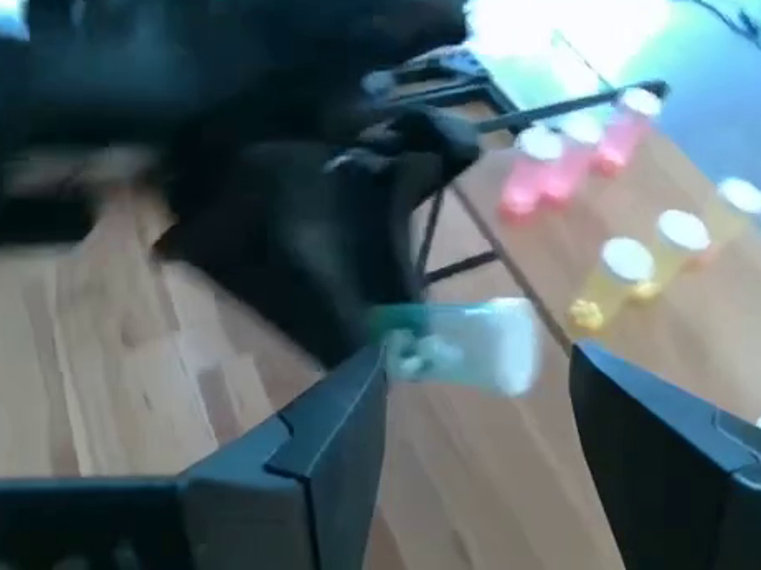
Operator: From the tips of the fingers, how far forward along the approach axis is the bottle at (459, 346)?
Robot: Depth-wise, along the approach, the bottle at (459, 346) lies in front of the fingers by 2.5 centimeters.
